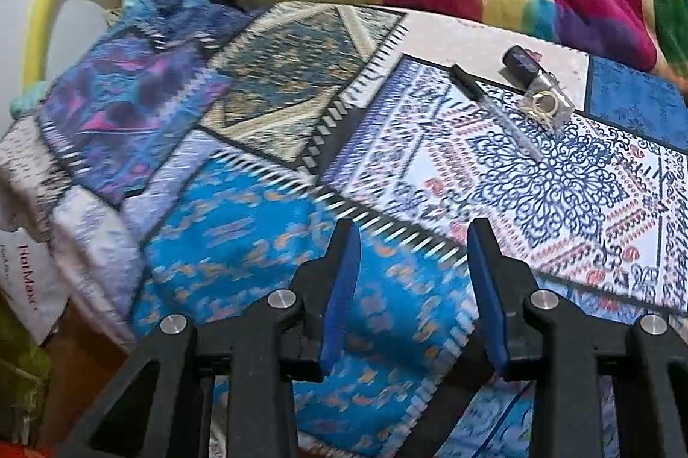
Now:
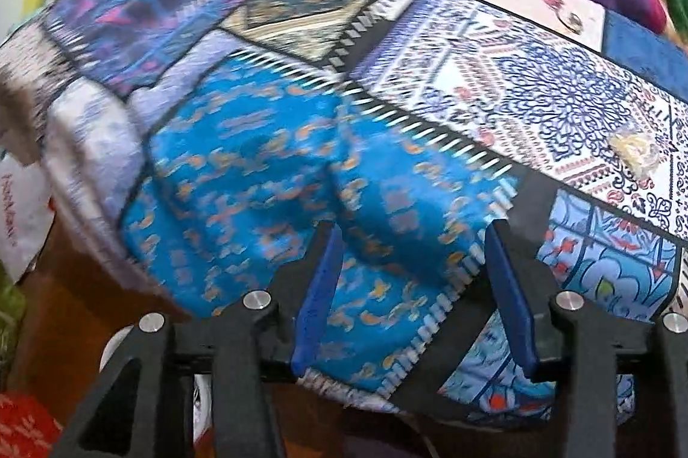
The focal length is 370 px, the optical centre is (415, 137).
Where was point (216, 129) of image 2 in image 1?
[202, 238]
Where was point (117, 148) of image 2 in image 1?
[118, 254]
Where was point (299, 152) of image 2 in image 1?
[279, 261]
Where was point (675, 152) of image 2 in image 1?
[664, 212]
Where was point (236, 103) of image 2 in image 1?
[219, 211]
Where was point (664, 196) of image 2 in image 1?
[651, 264]
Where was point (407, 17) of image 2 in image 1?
[379, 102]
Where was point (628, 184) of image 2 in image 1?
[610, 259]
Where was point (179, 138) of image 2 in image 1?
[171, 247]
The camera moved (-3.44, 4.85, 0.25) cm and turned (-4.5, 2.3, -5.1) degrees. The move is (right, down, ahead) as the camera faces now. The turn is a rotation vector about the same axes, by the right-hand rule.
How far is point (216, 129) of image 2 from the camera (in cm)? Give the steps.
Same point in image 1: (202, 238)
Lens distortion: too large to triangulate
Estimated depth ≈ 23.5 cm
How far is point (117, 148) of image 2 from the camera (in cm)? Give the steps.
Same point in image 1: (118, 254)
Lens distortion: too large to triangulate
Estimated depth ≈ 21.3 cm
